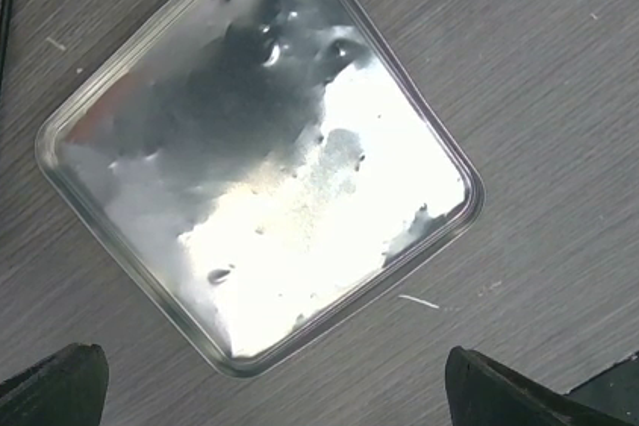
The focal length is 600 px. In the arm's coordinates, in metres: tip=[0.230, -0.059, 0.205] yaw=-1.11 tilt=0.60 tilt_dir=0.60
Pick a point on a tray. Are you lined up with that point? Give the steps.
Tray: at (253, 156)
Spot straight below the gripper: (308, 221)
Gap right in the image ≈ -0.031 m
Gap up in the image ≈ 0.034 m
Image right, in the arm's axes = (cos(yaw), sin(yaw)) = (cos(-1.11), sin(-1.11)) = (0.445, -0.896)
Image up, in the arm's axes = (-sin(yaw), cos(yaw)) = (0.896, 0.445)
Move = gap right * image right + gap up * image up = -0.031 * (0.445, -0.896) + 0.034 * (0.896, 0.445) = (0.017, 0.043) m
New position = tip + move = (0.230, -0.059) + (0.017, 0.043) = (0.247, -0.016) m
Length of the move = sqrt(0.017^2 + 0.043^2) = 0.046 m
Lined up (within 0.02 m)? 0.046 >= 0.02, so no
